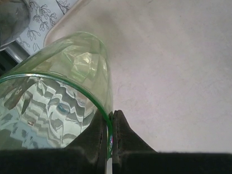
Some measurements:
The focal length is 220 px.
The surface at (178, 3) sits 0.24m from the camera.
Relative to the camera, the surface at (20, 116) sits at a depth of 0.16m.
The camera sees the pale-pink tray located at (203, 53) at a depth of 0.26m.
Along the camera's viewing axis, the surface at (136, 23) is 0.25m out.
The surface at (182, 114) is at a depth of 0.30m.
